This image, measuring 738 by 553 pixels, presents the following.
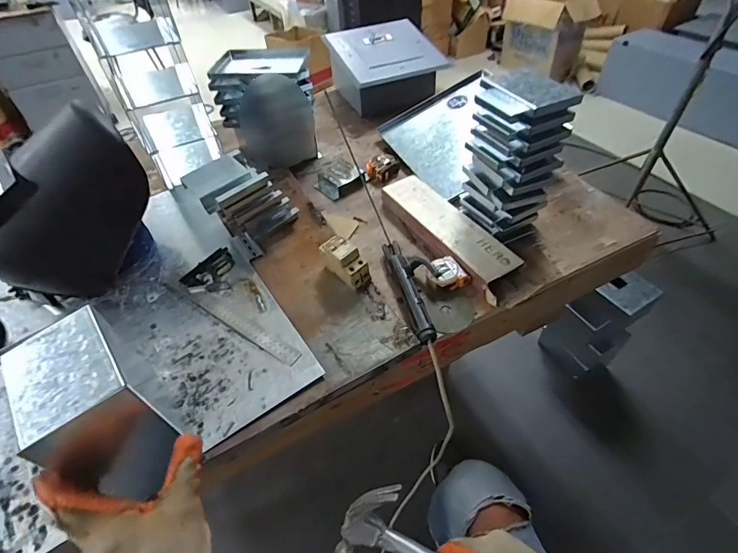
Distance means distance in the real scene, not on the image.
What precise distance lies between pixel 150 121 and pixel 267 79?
0.308m

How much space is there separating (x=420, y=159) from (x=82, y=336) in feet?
2.315

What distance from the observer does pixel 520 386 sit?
1139mm

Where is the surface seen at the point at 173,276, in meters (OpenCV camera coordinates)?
(-0.338, 0.001, 0.677)

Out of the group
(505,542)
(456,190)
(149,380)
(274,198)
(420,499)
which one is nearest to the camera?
(505,542)

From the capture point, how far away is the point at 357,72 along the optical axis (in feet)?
3.278

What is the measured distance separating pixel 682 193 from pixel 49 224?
78.54 inches

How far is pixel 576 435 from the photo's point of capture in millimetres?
1059

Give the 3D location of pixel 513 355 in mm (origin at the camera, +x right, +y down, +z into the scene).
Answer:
(445, 245, 1184)

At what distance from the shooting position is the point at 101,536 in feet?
1.094

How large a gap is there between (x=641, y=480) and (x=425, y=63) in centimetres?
125.9

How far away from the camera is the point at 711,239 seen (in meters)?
1.619

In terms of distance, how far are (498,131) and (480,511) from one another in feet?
1.841

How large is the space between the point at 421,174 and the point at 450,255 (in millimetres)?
265

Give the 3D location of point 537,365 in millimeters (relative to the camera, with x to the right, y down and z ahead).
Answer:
(534, 282, 1216)

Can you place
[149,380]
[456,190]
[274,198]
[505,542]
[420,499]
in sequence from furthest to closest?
1. [420,499]
2. [456,190]
3. [274,198]
4. [149,380]
5. [505,542]

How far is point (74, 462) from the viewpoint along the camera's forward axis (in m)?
0.371

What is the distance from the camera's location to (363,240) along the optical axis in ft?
2.414

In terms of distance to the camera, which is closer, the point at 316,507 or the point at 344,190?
the point at 344,190

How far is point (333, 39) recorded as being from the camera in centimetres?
107.2

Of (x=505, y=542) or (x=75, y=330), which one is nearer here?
(x=75, y=330)

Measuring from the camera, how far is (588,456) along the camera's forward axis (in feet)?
3.412

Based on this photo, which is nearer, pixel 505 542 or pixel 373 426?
pixel 505 542
